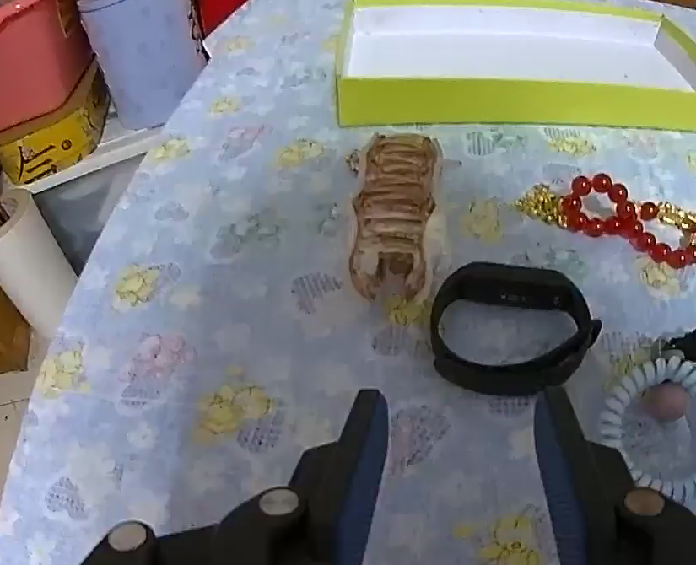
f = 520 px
(1) Would you say the spot at [675, 459] lies more than 9 cm from where the camera is?
A: No
B: Yes
Solution: B: Yes
(2) Tell me the distance between the camera and the spot at [226, 501].
A: 8.4 cm
B: 16.7 cm
Solution: B: 16.7 cm
(3) Find the distance between the spot at [675, 459] and the spot at [473, 107].
A: 22.0 cm
B: 47.9 cm
C: 4.6 cm
D: 10.1 cm
Solution: A: 22.0 cm
(4) Identify whichever of the spot at [363, 232] and the spot at [367, 40] lies farther from the camera.
A: the spot at [363, 232]
B: the spot at [367, 40]
Solution: B: the spot at [367, 40]
(5) Determine the distance from the spot at [367, 40] to the spot at [320, 198].
A: 19.8 cm
B: 30.5 cm
C: 8.4 cm
D: 12.9 cm
Solution: A: 19.8 cm
(6) How far off is the spot at [361, 220] from whoever took this picture?
A: 12.1 cm
B: 18.4 cm
Solution: B: 18.4 cm
(7) the depth at the spot at [320, 198]?
A: 56.2 cm
B: 26.4 cm
Solution: B: 26.4 cm
